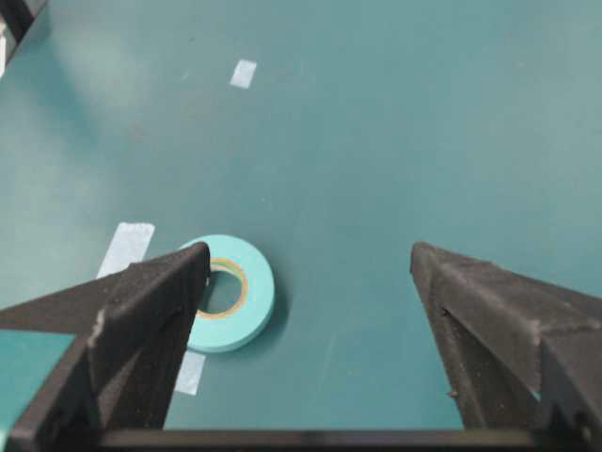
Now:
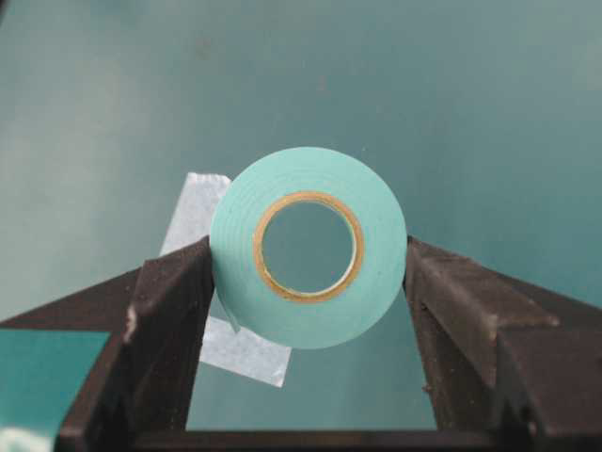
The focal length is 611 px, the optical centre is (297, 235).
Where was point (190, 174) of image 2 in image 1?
[121, 224]
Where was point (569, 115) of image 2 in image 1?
[423, 166]
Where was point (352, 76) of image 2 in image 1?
[252, 146]
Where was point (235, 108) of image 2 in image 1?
[159, 173]
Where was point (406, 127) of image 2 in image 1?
[296, 181]
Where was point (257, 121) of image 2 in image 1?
[176, 181]
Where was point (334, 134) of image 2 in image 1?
[239, 188]
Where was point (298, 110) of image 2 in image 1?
[210, 172]
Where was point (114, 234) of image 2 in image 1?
[54, 274]
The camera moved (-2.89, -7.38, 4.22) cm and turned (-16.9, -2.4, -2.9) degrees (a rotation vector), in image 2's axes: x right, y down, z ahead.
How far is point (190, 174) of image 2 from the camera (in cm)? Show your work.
Same point in image 1: (121, 224)
Lens distortion: small
With the camera's turn undone = (121, 224) rotated by (16.9, 2.4, 2.9) degrees = (146, 30)
Disparity in y = 30 - 174 = -144 px
Pixels from centre = 30 - 235 = -205 px
Depth = (focal length · move down - pixels from centre · move ahead) / disparity = (611 · (-7.38) - (-205) · 4.22) / (-144) = (-4509.18 - (-865.1)) / (-144) = -3644.08 / (-144) = 25.3 cm
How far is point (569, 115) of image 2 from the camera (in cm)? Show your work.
Same point in image 1: (423, 166)
Lens distortion: small
With the camera's turn undone = (423, 166) rotated by (16.9, 2.4, 2.9) degrees = (470, -22)
Disparity in y = -22 - 115 = -137 px
Pixels from centre = -22 - 235 = -257 px
Depth = (focal length · move down - pixels from centre · move ahead) / disparity = (611 · (-7.38) - (-257) · 4.22) / (-137) = (-4509.18 - (-1084.54)) / (-137) = -3424.64 / (-137) = 25.0 cm
